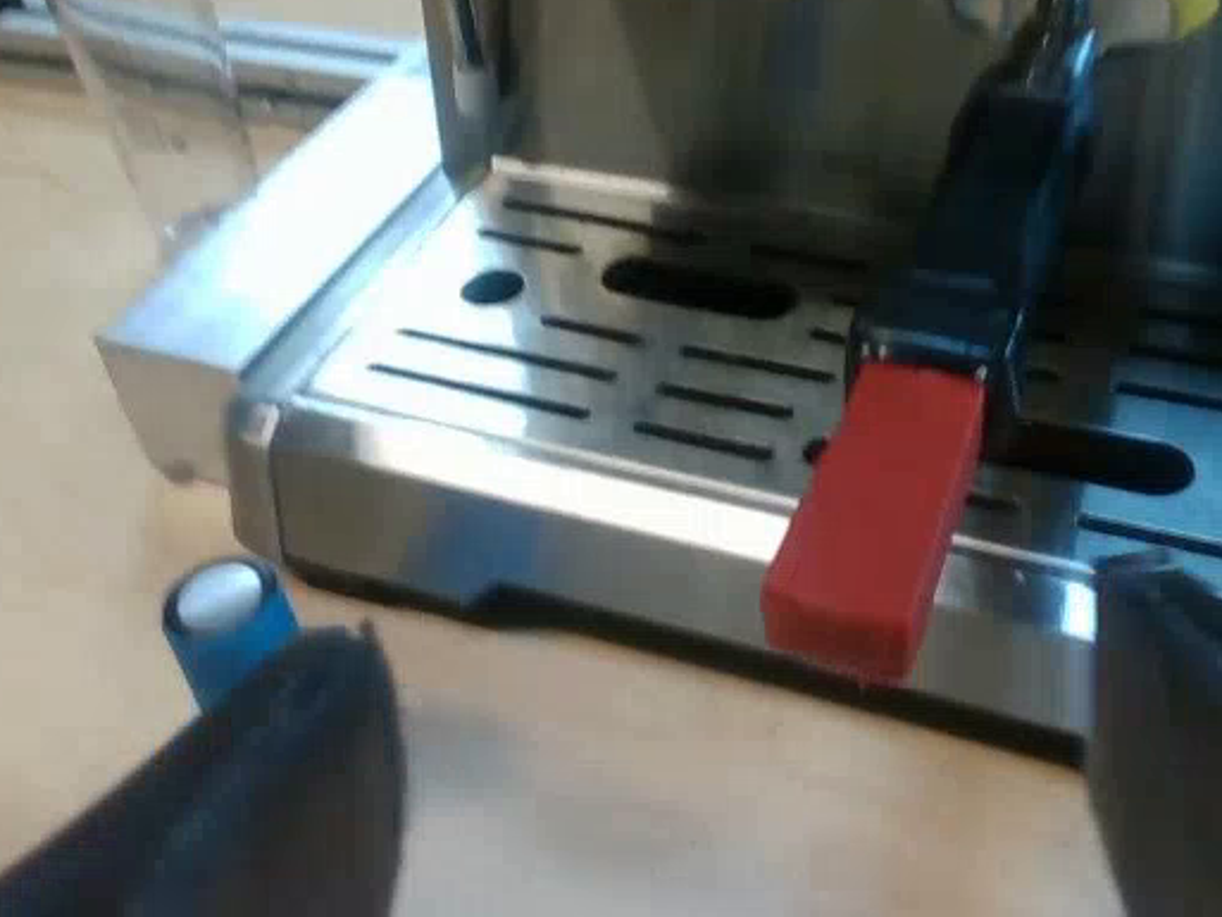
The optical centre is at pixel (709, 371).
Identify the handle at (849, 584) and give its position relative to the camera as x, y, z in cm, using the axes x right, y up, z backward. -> 1.9, -2.9, -19.5
